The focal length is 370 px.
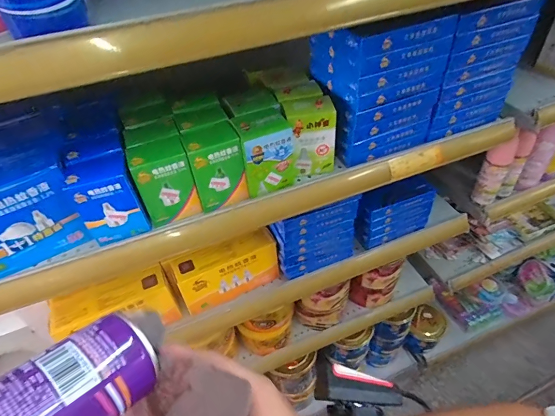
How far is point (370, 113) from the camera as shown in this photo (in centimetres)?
49.1

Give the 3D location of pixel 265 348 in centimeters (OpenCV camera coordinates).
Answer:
(-3.0, 34.0, 89.3)

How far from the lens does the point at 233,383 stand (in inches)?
9.83

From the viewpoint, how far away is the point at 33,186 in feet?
1.321

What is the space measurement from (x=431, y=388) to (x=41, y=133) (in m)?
1.516

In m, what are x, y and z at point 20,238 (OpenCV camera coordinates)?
(-0.301, 0.036, 0.430)

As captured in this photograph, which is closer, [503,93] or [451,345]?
[503,93]

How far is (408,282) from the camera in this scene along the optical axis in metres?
1.063

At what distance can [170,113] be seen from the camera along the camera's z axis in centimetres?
49.7

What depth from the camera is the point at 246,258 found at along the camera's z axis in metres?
0.635

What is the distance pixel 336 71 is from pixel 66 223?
0.392 metres

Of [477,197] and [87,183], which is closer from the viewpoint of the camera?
[87,183]

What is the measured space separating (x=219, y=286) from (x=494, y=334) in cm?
128.0

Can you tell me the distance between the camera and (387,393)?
1.032ft

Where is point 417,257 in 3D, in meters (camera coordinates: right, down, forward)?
(0.404, 0.143, 1.058)

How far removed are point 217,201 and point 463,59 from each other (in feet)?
1.255

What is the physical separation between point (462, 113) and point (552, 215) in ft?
2.759

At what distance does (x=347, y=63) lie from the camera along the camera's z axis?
45.4 cm

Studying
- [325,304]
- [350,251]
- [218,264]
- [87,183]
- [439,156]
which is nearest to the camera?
[87,183]

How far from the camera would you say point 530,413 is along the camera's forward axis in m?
0.333

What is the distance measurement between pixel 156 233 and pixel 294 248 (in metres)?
0.244

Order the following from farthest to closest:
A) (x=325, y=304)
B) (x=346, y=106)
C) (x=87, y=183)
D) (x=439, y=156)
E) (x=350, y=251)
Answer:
(x=325, y=304)
(x=350, y=251)
(x=439, y=156)
(x=346, y=106)
(x=87, y=183)

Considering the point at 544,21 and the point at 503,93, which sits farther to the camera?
the point at 544,21
